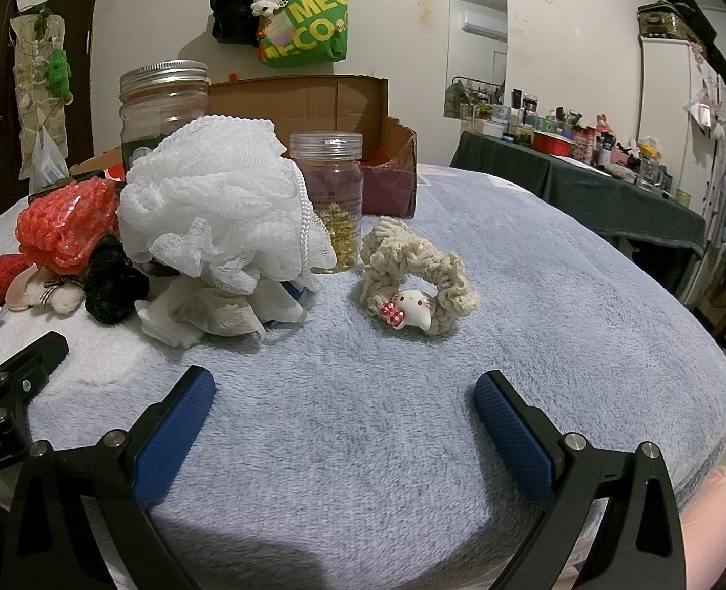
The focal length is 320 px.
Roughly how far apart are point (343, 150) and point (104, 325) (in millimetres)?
154

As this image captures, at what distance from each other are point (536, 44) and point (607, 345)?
1.618 meters

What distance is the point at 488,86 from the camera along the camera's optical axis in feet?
3.641

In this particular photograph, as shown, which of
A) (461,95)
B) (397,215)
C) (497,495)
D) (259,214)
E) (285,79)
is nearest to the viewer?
(497,495)

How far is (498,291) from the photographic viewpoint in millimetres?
170

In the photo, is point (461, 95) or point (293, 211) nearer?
point (293, 211)

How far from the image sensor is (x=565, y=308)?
16.0cm

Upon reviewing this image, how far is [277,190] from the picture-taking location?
101 millimetres

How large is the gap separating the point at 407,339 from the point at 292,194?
0.075 m

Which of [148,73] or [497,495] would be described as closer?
[497,495]

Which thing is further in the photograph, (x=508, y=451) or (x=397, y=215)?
(x=397, y=215)

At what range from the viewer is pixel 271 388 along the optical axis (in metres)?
0.107

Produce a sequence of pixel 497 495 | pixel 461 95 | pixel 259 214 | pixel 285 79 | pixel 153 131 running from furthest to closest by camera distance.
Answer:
pixel 461 95
pixel 285 79
pixel 153 131
pixel 259 214
pixel 497 495

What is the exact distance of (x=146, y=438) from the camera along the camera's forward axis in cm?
6.1

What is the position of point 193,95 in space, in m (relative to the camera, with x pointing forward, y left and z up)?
(0.130, 0.091, 0.110)

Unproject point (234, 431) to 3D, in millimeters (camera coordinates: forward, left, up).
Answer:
(89, 41, -45)

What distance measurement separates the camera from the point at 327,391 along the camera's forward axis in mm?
108

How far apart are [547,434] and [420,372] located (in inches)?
2.25

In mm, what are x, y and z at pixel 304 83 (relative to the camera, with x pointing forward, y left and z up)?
(396, 85, 320)

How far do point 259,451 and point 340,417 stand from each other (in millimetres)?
29

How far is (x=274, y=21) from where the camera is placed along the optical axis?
2.564 feet

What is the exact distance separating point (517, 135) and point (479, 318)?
4.076 ft

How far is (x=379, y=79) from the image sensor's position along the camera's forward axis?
0.386 metres
